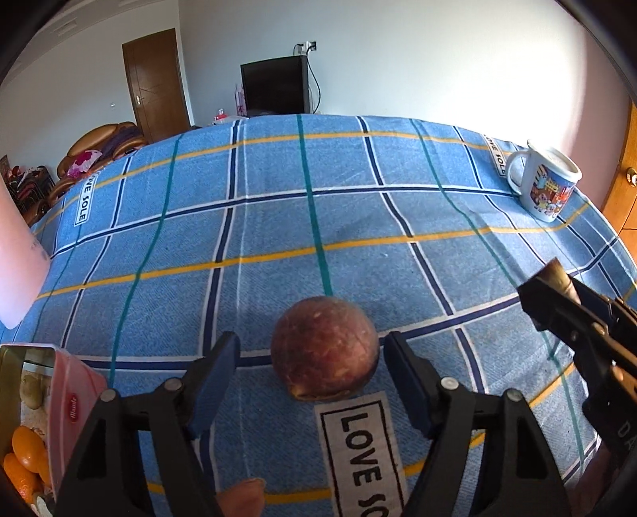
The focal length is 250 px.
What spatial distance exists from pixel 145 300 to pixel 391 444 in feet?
0.613

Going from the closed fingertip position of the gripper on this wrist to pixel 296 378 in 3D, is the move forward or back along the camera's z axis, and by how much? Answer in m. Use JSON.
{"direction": "back", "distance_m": 0.042}

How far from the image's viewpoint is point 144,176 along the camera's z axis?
0.228 metres

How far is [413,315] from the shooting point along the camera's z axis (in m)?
0.143

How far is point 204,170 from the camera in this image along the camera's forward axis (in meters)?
0.233

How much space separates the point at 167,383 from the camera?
68 millimetres

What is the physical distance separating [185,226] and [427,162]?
0.283m

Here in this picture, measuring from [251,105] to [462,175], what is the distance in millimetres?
1888

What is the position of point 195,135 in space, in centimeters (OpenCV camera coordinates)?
(-14.4, -17.0, 24.3)

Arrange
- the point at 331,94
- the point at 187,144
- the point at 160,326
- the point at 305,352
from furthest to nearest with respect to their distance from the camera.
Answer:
1. the point at 331,94
2. the point at 187,144
3. the point at 160,326
4. the point at 305,352

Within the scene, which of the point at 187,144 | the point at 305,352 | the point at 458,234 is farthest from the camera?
the point at 187,144

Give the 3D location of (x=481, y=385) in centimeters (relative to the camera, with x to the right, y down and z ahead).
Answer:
(10.0, 6.7, 10.6)

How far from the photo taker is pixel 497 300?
0.143 metres

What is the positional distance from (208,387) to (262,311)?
0.075 m

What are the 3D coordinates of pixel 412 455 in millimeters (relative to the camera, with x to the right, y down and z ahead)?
(50, 91, 88)

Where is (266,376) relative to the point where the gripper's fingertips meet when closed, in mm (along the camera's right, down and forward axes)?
(-24, 21, -10)

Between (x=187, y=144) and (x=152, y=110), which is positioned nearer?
(x=187, y=144)

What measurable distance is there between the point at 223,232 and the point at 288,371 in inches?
5.91

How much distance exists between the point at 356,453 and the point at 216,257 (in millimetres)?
164

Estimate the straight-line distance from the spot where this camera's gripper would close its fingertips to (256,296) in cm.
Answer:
4.7

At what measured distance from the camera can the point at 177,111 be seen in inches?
115.04

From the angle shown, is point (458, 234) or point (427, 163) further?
point (427, 163)

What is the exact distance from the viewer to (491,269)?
0.534ft

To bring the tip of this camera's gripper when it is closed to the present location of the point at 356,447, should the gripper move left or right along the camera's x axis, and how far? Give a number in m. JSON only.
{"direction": "right", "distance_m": 0.022}

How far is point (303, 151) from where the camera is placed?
0.803 feet

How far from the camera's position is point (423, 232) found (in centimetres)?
19.5
